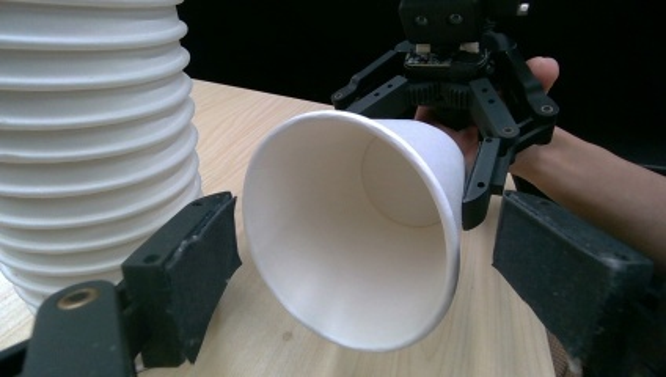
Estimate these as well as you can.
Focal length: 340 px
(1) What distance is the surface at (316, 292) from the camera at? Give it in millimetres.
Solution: 134 mm
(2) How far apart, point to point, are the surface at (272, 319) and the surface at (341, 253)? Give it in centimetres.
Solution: 9.4 cm
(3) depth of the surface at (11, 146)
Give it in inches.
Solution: 4.2 in
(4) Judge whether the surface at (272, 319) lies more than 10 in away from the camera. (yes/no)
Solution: No
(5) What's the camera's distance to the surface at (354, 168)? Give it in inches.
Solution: 6.0 in
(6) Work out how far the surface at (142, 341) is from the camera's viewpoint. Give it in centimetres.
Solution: 6.6 cm
